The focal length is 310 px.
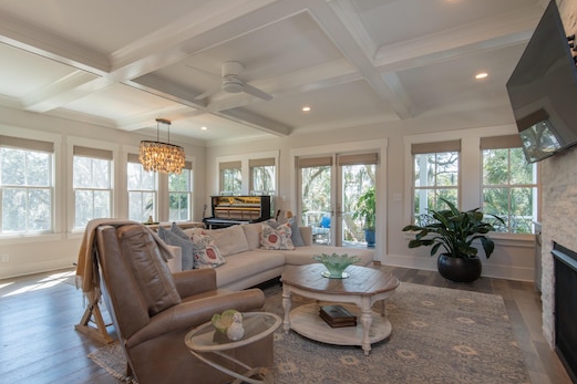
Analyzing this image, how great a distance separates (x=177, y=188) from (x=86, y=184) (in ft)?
6.72

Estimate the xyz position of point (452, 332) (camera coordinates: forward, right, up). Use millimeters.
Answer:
(2772, 1422, -1238)

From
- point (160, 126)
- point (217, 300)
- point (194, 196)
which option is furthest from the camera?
point (194, 196)

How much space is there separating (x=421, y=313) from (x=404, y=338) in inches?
27.2

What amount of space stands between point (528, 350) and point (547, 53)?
2156 mm

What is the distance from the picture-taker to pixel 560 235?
245 cm

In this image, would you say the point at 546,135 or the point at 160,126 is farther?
the point at 160,126

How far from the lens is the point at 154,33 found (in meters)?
2.82

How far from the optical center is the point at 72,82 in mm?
3743

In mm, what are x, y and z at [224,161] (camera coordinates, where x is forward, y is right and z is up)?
(7565, -1613, 754)

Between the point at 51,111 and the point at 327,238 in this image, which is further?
the point at 327,238

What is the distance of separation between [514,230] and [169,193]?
644cm

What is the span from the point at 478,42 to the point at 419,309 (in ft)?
8.55

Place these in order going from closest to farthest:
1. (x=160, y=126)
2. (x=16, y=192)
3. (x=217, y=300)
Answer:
(x=217, y=300) < (x=16, y=192) < (x=160, y=126)

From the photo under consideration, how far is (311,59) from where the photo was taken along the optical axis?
11.4ft

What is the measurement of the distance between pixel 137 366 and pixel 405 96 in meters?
4.60

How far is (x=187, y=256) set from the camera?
3.05 meters

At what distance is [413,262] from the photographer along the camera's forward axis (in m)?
5.43

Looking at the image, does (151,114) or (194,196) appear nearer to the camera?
(151,114)

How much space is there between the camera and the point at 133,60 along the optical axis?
303 cm

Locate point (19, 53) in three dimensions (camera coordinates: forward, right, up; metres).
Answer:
(3.09, -2.83, 1.45)

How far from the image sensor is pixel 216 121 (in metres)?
5.88

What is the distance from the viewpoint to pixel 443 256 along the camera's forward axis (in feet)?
15.1
